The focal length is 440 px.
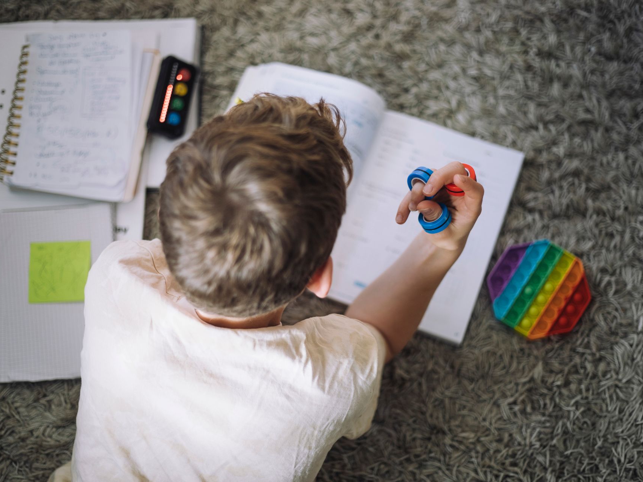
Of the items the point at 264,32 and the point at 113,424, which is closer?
the point at 113,424

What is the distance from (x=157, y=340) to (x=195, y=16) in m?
0.68

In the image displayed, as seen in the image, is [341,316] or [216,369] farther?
[341,316]

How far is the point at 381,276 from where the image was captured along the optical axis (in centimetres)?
67

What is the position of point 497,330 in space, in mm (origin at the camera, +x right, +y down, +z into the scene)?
(298, 151, 753)

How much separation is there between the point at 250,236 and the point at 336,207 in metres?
0.09

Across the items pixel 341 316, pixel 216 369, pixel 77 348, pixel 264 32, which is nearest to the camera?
pixel 216 369

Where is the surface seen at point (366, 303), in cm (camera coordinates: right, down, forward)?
(7, 9, 66)

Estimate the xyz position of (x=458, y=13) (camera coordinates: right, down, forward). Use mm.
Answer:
(258, -427, 833)

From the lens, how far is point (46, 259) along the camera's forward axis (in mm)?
727

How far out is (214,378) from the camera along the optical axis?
43 cm

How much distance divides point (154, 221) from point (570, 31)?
0.84 metres

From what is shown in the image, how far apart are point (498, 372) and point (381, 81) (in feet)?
1.82

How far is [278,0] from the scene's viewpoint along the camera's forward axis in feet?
2.78

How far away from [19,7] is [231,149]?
821 millimetres

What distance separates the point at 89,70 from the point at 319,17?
0.43 metres

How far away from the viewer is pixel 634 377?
74cm

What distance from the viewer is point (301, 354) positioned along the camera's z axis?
0.44 metres

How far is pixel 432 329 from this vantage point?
735mm

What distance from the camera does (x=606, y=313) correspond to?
2.47 ft

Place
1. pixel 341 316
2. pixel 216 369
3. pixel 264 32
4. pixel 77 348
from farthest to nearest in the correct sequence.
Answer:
pixel 264 32, pixel 77 348, pixel 341 316, pixel 216 369

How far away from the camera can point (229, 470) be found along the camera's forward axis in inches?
17.2
